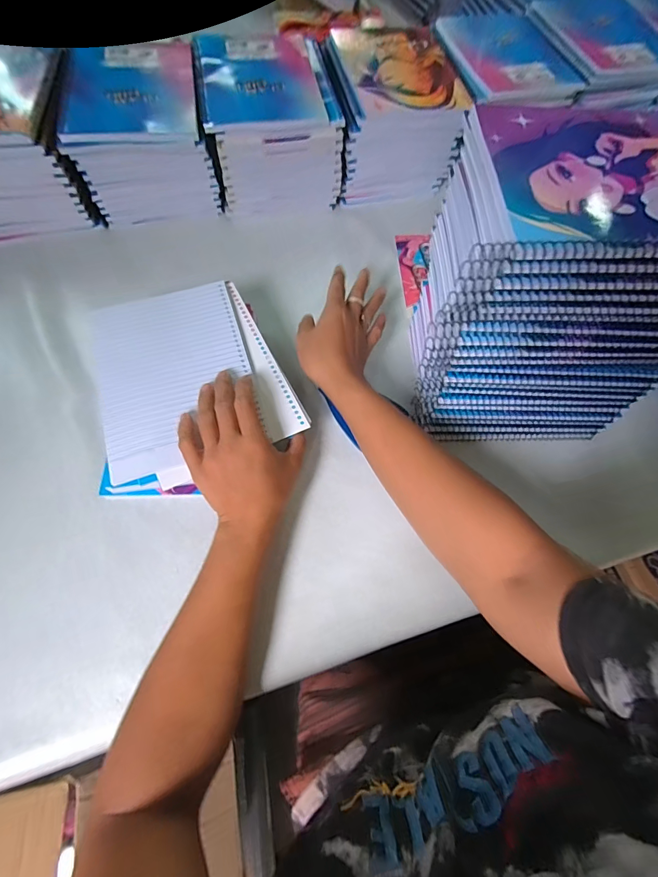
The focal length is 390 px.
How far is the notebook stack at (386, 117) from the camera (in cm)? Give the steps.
Opposite edges: (387, 27), (387, 200)
True span ≈ 25.0 cm
Apparent span = 200 − 27 = 173 px
Distance = focal length × true span ÷ apparent span = 390 × 25.0 ÷ 173 = 56.4 cm
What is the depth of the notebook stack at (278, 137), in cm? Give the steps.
Opposite edges: (268, 36), (268, 216)
True span ≈ 24.8 cm
Apparent span = 216 − 36 = 180 px
Distance = focal length × true span ÷ apparent span = 390 × 24.8 ÷ 180 = 53.7 cm
